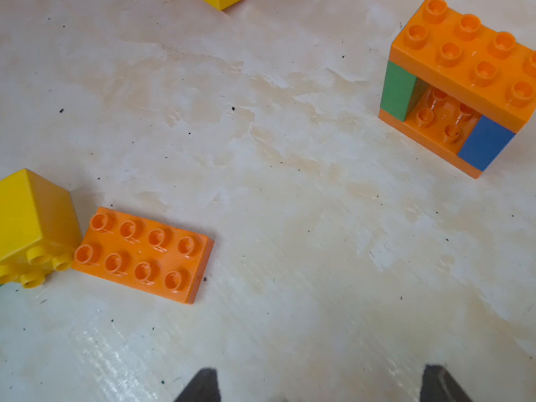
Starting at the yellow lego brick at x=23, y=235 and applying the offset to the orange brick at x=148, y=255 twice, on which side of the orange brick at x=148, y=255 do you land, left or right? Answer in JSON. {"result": "right"}
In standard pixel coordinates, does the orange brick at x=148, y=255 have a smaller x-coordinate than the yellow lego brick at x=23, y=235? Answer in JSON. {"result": "no"}
